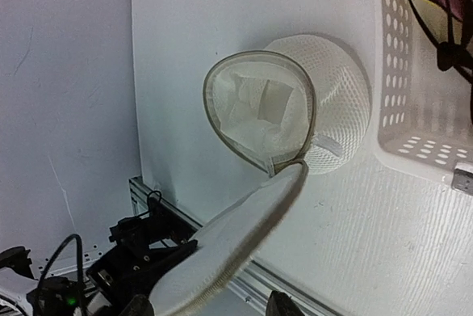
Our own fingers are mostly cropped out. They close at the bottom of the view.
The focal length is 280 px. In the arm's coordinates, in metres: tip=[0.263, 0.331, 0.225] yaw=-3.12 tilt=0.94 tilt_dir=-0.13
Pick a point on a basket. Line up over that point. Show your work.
Basket: at (408, 127)
Going straight down, the gripper lands at: (403, 172)
Error right in the picture ≈ -0.001 m
Error up in the picture ≈ 0.045 m
Picture right, in the arm's axes = (cos(yaw), sin(yaw)) = (cos(-3.12), sin(-3.12)) = (-1.000, -0.022)
Picture up, in the arm's axes = (-sin(yaw), cos(yaw)) = (0.022, -1.000)
Move = error right × picture right + error up × picture up = -0.001 × (-1.000, -0.022) + 0.045 × (0.022, -1.000) = (0.002, -0.045) m
Target = tip + move = (0.263, 0.331) + (0.002, -0.045) = (0.265, 0.286) m
Distance to move = √(0.002² + (-0.045)²) = 0.045 m
Already lined up (within 0.02 m)? 0.045 ≥ 0.02, so no
